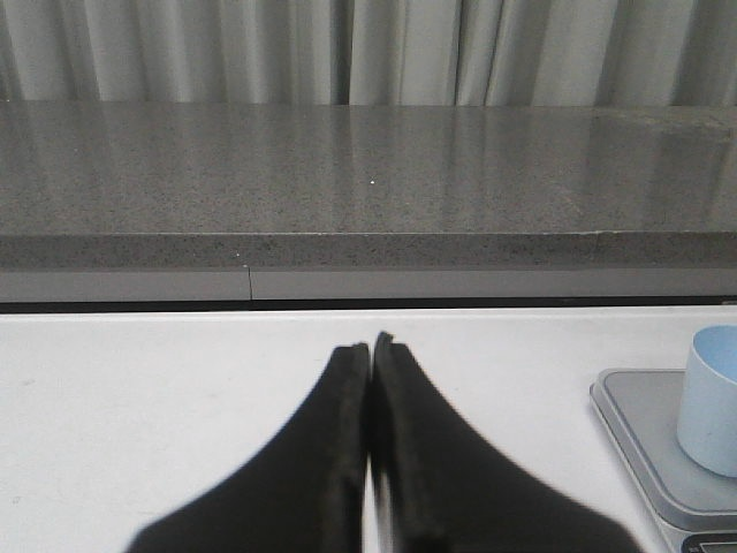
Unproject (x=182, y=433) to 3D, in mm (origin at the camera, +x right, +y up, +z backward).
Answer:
(-152, -149, -463)

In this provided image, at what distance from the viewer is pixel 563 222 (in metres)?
0.620

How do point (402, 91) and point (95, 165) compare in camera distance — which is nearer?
point (95, 165)

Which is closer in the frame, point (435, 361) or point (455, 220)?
point (435, 361)

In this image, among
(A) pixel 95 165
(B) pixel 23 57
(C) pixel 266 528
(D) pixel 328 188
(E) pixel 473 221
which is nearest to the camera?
(C) pixel 266 528

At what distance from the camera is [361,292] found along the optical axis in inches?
24.79

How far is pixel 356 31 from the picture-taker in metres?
1.086

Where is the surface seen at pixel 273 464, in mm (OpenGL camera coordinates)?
(-13, -28, -74)

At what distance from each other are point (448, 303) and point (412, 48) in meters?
0.658

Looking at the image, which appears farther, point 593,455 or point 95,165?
point 95,165

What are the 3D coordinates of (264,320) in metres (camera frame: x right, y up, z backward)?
(-0.114, -0.075, -0.610)

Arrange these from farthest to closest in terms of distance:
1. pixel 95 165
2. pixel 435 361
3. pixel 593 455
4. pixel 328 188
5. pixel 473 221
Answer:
1. pixel 95 165
2. pixel 328 188
3. pixel 473 221
4. pixel 435 361
5. pixel 593 455

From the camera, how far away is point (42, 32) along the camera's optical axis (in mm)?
1089

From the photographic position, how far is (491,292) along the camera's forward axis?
2.090ft

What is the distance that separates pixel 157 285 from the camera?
0.614 meters

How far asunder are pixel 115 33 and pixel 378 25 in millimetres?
503

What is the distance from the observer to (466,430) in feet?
0.276

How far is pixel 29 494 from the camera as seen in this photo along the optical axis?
1.335 ft

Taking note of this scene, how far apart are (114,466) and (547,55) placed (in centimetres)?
109.8

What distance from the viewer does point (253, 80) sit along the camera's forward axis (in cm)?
112.1

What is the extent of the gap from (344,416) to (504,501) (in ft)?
0.104

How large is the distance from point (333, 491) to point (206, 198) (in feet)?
2.083

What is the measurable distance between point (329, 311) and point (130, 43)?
31.40 inches
